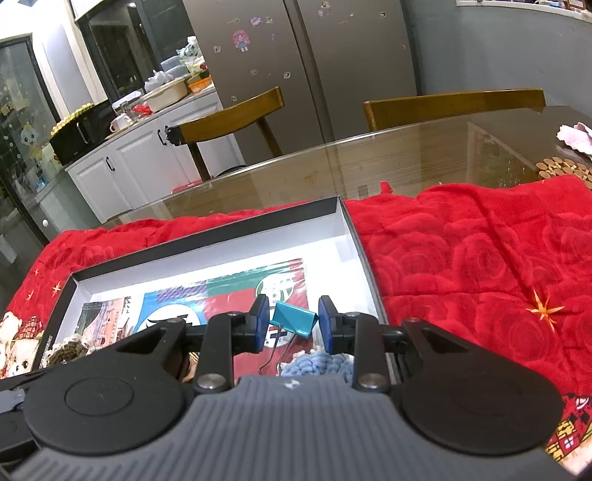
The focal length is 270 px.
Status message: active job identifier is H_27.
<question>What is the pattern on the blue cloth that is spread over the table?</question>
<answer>The cloth spread over the table is red rather than blue, and it has a rose pattern with gold stars.</answer>
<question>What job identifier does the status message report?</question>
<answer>H_27</answer>
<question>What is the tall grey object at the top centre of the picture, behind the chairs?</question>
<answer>A refrigerator</answer>
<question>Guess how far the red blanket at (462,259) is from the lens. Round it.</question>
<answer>7 inches from the camera.</answer>
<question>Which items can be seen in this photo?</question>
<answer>The photo shows a black gripper holding a teal binder clip, a shallow box with colourful printed items, a red cloth, a table, wooden chairs, white cabinets, a grey refrigerator and a pile of coins.</answer>
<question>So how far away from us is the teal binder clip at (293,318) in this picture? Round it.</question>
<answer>Roughly 5 inches.</answer>
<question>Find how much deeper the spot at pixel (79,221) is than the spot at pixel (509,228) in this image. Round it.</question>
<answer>Depth difference is 62 inches.</answer>
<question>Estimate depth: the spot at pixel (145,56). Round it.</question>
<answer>It's 61 inches away.</answer>
